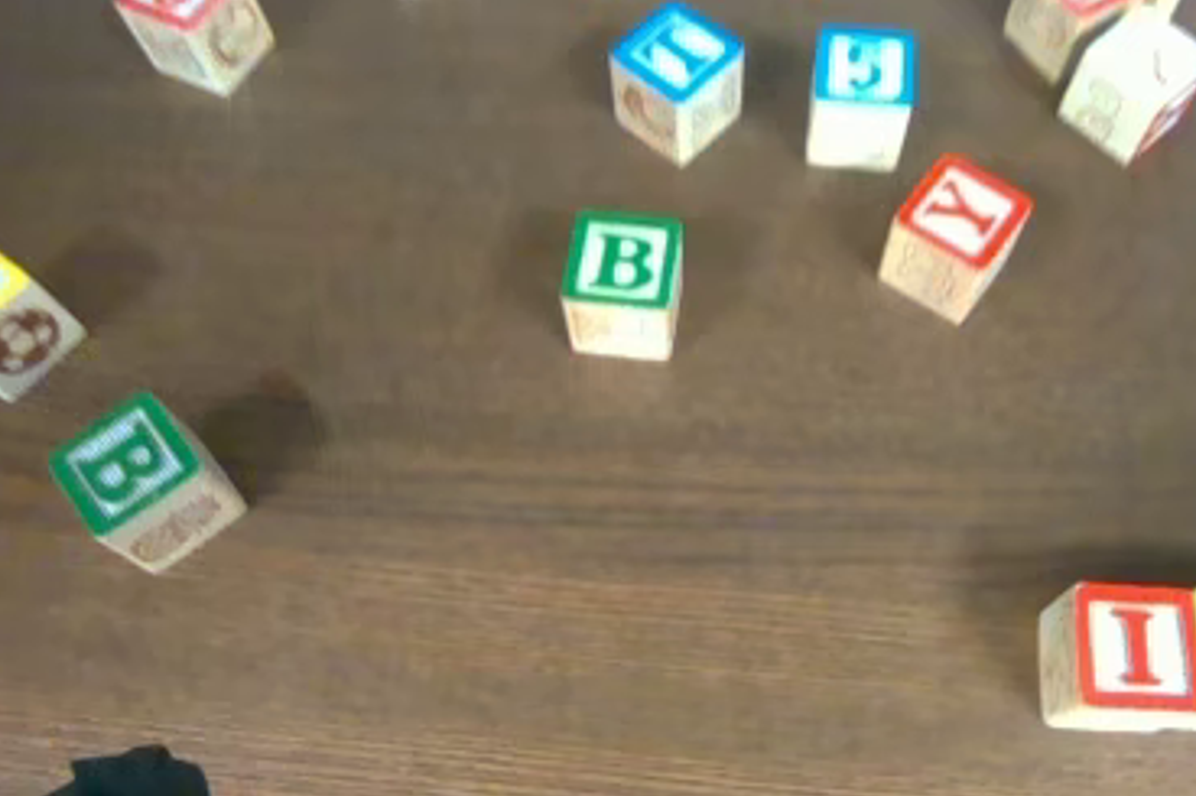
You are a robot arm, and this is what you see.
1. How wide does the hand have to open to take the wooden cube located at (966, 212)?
About 32 mm.
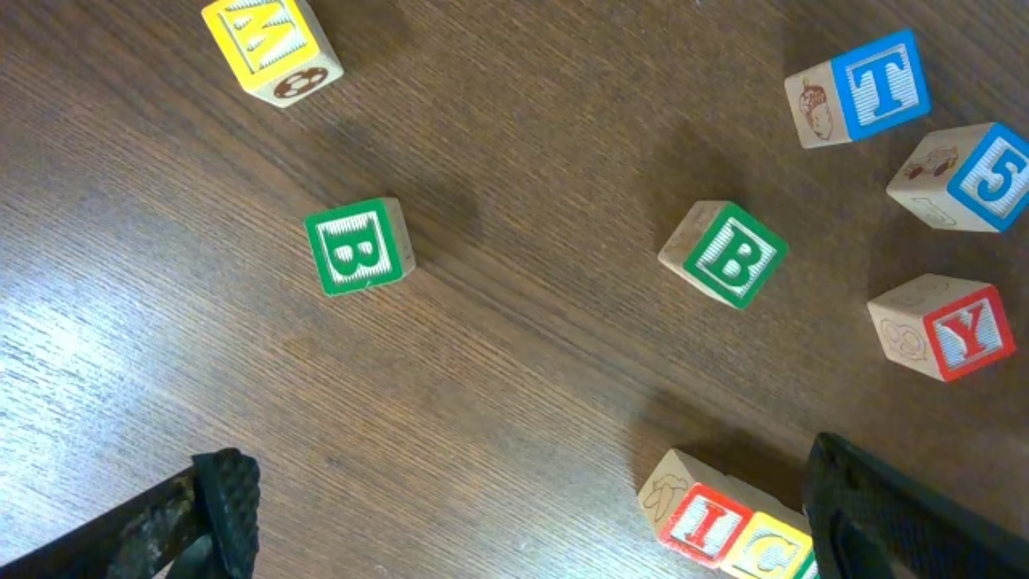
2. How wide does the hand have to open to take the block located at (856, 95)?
About 30 mm.
